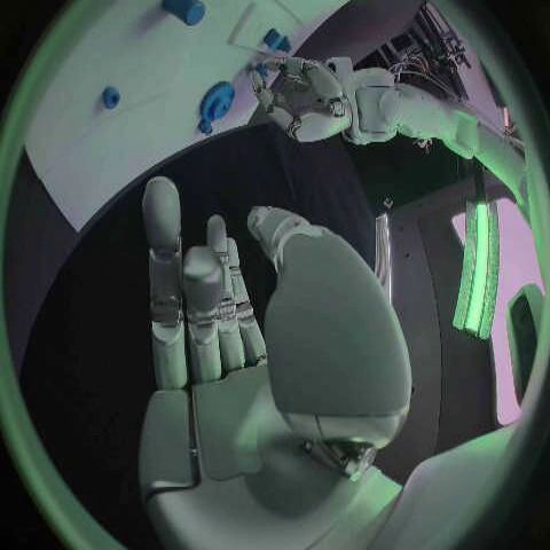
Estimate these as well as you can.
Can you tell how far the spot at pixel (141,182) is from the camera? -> roughly 6.8in
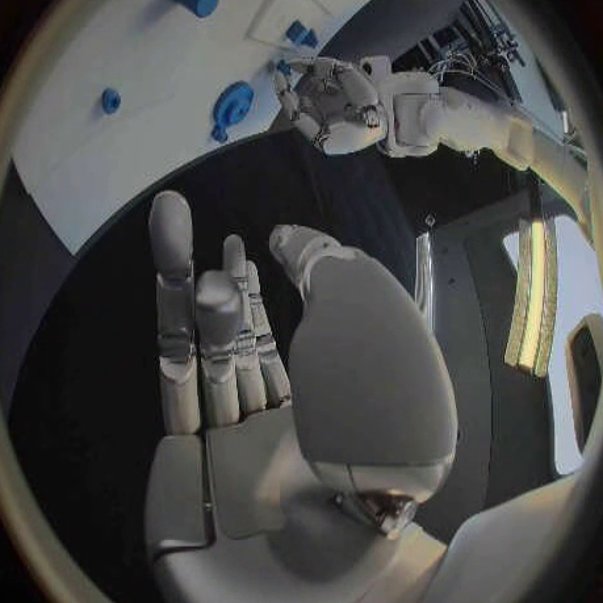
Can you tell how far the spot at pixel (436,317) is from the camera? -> roughly 79.3in
